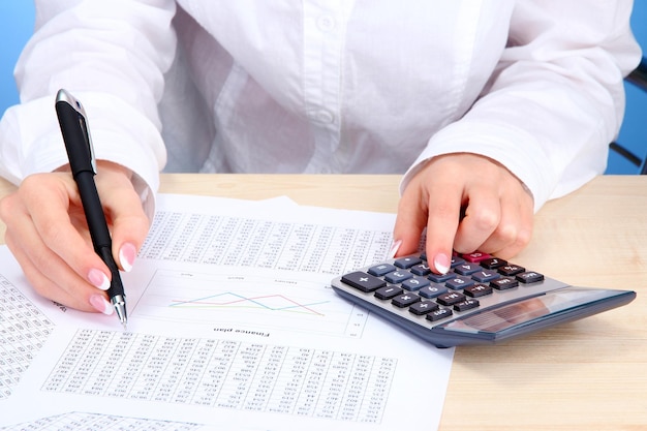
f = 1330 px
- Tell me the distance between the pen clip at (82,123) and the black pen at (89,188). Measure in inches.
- I'd say 1.7 in.
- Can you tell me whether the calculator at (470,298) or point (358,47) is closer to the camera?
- The calculator at (470,298) is closest.
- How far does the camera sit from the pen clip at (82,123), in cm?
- The pen clip at (82,123) sits about 75.6 cm away.
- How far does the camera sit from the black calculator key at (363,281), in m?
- About 0.722 m.
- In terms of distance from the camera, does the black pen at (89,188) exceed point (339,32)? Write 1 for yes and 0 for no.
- 0
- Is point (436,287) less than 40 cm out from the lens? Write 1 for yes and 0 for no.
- 0
